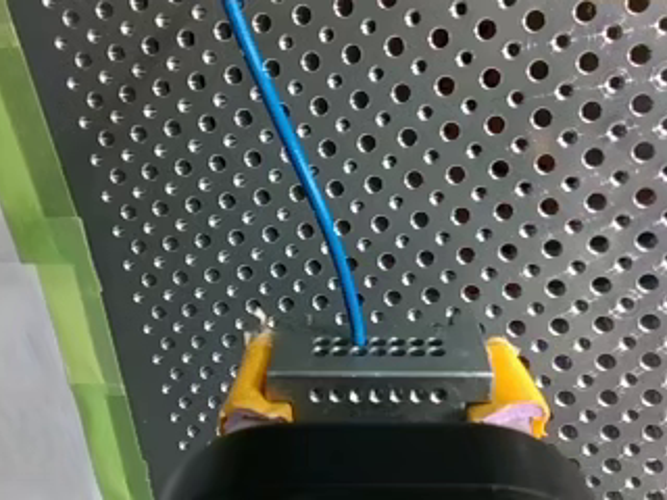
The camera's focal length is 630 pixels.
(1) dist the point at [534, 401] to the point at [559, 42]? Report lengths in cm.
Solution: roughly 20 centimetres
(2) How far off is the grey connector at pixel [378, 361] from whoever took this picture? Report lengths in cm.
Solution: I'd estimate 11 centimetres.
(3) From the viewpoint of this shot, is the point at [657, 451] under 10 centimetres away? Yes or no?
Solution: no
